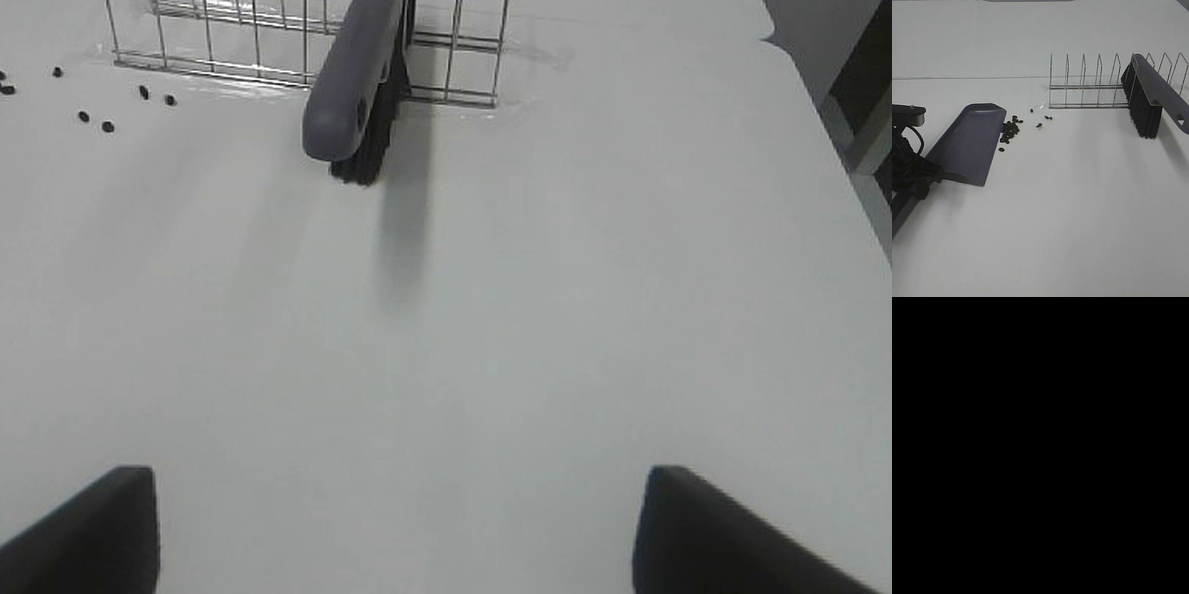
1. Is the brush @ 361,72 found on the right side of the jaws from the camera's view? Yes or no?
No.
2. How far should the end effector advance along its axis to be level with the brush @ 361,72?
29.4cm.
3. Compute the up-down displacement of the brush @ 361,72 from the gripper's pointing axis in the gripper frame.
Up by 5.2cm.
